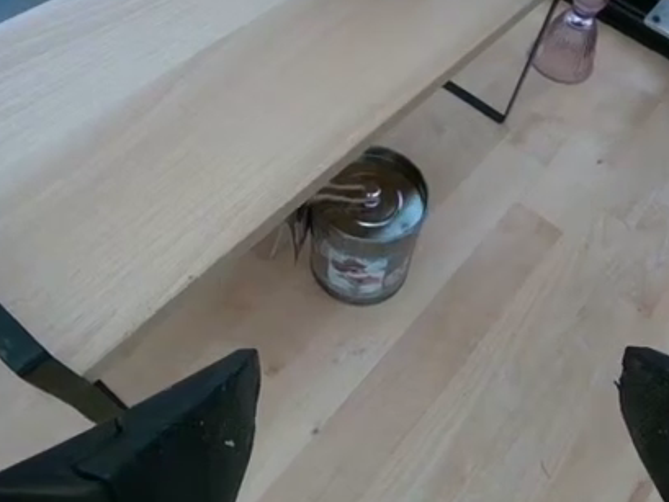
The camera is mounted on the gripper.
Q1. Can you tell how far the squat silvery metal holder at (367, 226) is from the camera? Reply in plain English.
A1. The estimated depth of the squat silvery metal holder at (367, 226) from the camera is 12.9 inches.

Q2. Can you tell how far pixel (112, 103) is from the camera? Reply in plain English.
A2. The estimated depth of pixel (112, 103) from the camera is 11.4 inches.

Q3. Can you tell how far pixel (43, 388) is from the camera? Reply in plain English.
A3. The estimated depth of pixel (43, 388) from the camera is 8.2 inches.

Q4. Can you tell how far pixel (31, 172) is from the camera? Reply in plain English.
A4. The estimated depth of pixel (31, 172) from the camera is 10.4 inches.

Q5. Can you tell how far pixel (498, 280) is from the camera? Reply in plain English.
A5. The estimated depth of pixel (498, 280) from the camera is 16.0 inches.

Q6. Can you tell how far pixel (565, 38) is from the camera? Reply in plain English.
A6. The estimated depth of pixel (565, 38) from the camera is 20.1 inches.

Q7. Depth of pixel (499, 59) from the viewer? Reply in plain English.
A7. From where the picture was taken, pixel (499, 59) is about 21.2 inches away.

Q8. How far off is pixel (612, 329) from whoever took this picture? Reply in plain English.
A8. Pixel (612, 329) lies at roughly 15.3 inches from the camera.

